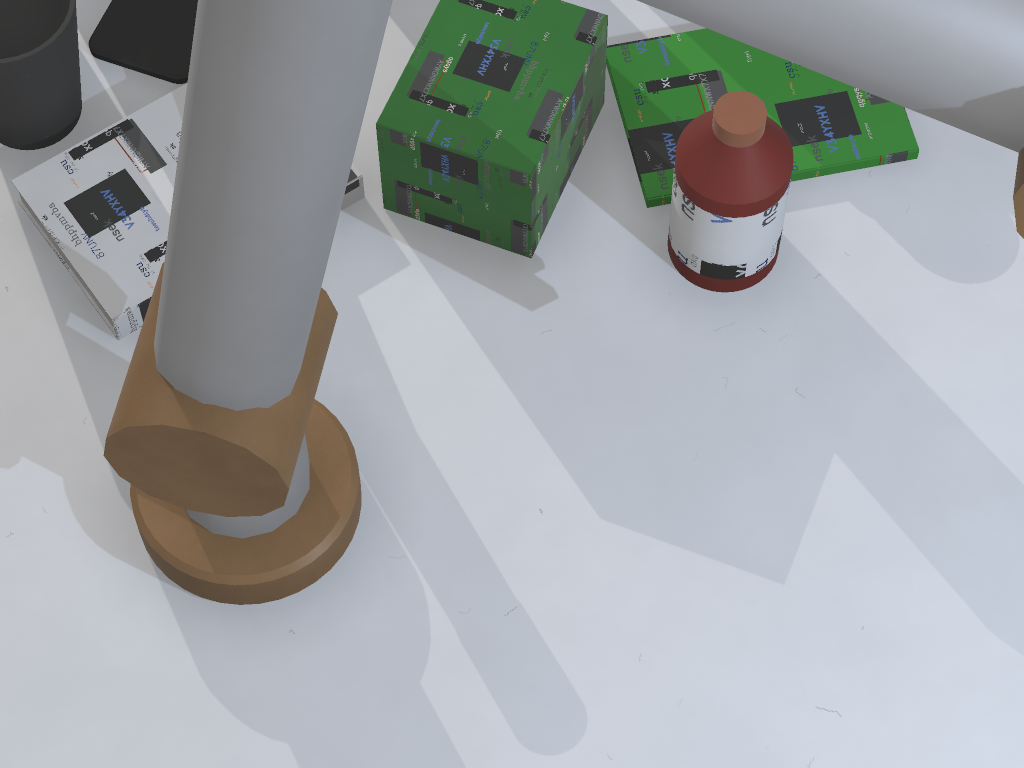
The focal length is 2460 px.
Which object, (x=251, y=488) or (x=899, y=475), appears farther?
(x=899, y=475)

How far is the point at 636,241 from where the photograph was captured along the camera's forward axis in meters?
1.513

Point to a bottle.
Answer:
[729, 195]

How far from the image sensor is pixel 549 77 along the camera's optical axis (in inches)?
57.45

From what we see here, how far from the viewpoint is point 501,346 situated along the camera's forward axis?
1478 millimetres

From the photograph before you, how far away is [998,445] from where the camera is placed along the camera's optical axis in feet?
4.735

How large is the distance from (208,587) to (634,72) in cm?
43.8

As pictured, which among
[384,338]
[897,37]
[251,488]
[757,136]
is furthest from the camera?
[384,338]

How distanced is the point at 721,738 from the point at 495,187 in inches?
13.73

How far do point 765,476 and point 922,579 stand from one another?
108mm

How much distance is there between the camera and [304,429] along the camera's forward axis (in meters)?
1.285

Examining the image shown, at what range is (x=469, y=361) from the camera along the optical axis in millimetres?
1473

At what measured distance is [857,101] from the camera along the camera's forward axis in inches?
61.04

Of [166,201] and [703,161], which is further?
[166,201]

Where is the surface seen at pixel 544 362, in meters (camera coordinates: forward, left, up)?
(1.472, -0.019, 0.013)

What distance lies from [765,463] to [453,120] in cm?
27.1

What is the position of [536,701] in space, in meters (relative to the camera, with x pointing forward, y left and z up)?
(1.368, -0.014, -0.176)

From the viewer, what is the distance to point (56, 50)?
146.5cm
